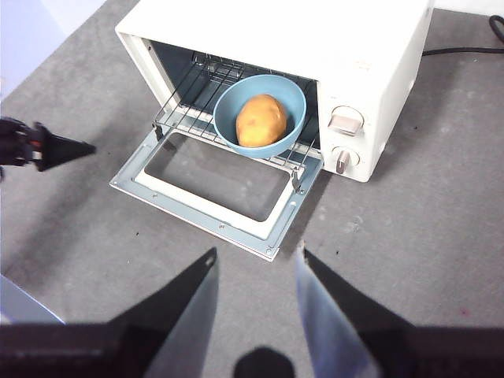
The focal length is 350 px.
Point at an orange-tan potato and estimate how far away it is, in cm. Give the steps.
Location: (261, 120)
Edges: (235, 120), (287, 120)
Apparent size = 287 - 235 = 52 px
Physical size ≈ 6.9 cm
Distance = focal length * physical size / apparent size = 350 * 6.9 / 52 = 46.4 cm
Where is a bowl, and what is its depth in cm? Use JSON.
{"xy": [288, 95], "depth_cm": 46.5}
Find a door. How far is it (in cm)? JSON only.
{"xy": [212, 185], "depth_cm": 57.3}
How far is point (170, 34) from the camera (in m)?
0.437
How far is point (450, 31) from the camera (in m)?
0.642
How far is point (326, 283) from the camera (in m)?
0.101
